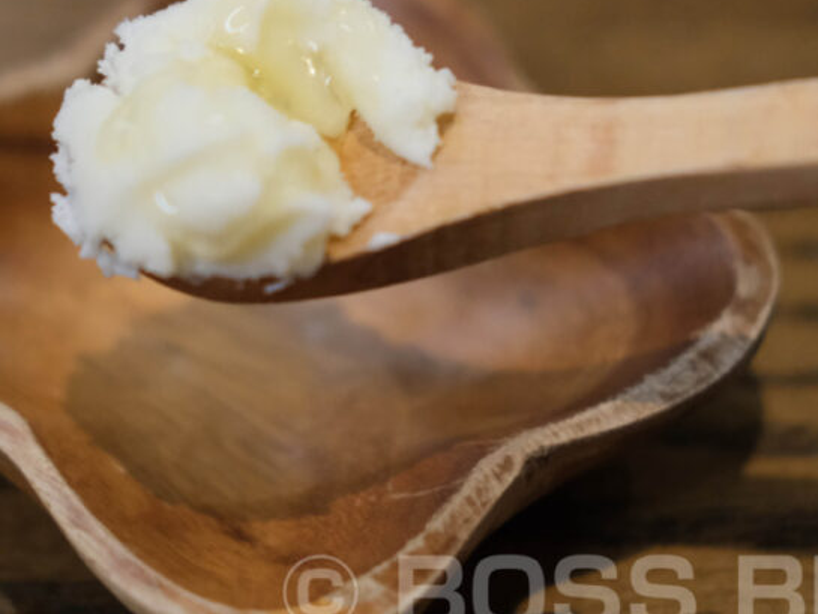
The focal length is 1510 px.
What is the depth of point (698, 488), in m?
0.166
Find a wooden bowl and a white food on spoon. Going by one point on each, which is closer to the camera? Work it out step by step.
Wooden bowl: at (246, 388), depth ~ 17.2 cm
White food on spoon: at (239, 123), depth ~ 14.1 cm
Depths: 14.1 < 17.2
Closer: white food on spoon
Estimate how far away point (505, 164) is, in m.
0.147
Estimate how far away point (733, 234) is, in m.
0.160
